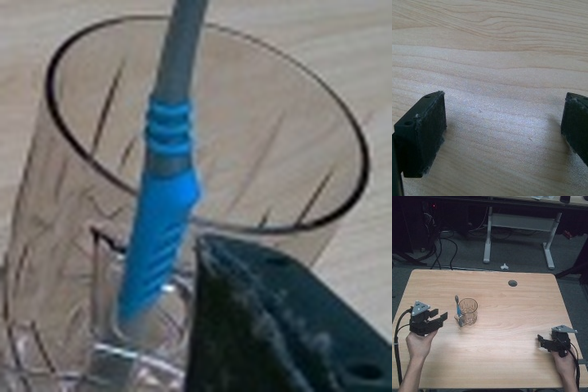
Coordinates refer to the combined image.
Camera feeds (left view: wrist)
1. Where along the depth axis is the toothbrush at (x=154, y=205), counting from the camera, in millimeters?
Estimated at 164 mm.
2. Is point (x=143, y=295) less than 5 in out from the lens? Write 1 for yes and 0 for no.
0
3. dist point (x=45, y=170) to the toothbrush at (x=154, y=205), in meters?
roughly 0.042 m
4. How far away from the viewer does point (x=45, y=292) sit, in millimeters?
Close to 210 mm.
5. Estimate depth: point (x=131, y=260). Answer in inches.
It's about 6.8 in away.
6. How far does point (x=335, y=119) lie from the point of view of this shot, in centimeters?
Around 22.9 cm.
